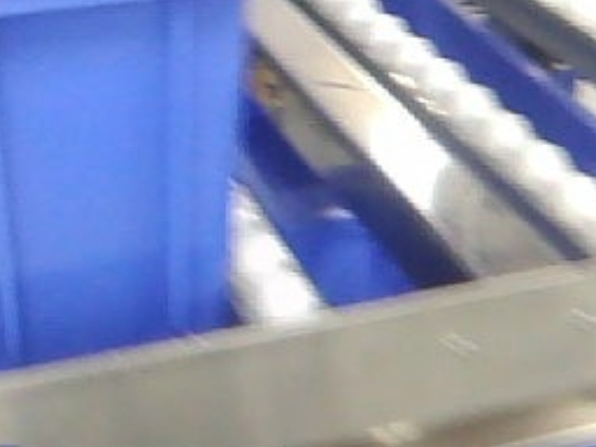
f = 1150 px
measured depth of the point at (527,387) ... 51cm
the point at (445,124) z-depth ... 63cm
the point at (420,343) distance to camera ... 48cm
